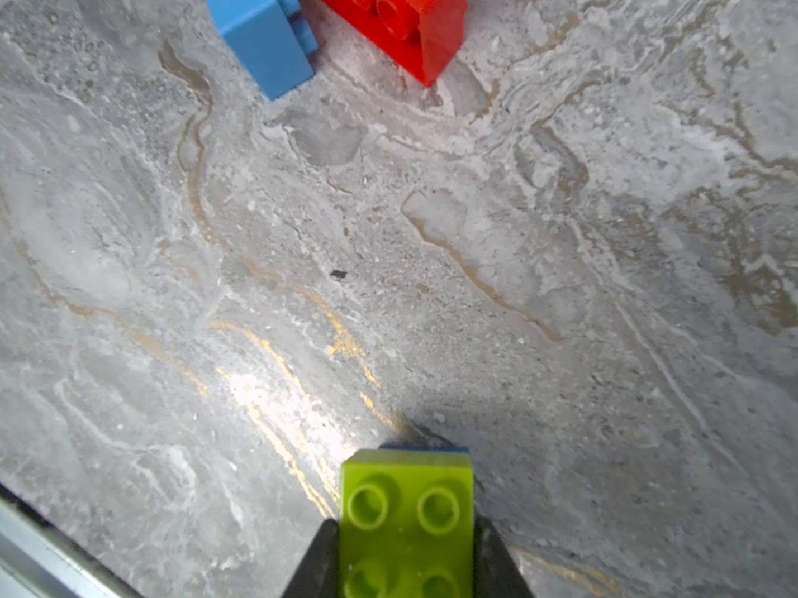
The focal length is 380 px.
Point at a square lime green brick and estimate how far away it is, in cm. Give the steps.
Position in the image: (405, 492)
Edge pixels: (339, 534), (473, 536)
Span in pixels = sqrt((473 - 339)^2 + (536 - 534)^2) = 134 px
Physical span: about 3.1 cm
Distance from the camera = focal length * physical span / span in pixels = 380 * 3.1 / 134 = 8.8 cm
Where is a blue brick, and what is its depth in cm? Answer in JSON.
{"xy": [264, 29], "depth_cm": 11.0}
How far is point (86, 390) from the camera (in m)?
0.136
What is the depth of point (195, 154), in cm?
13.2
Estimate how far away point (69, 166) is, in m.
0.138
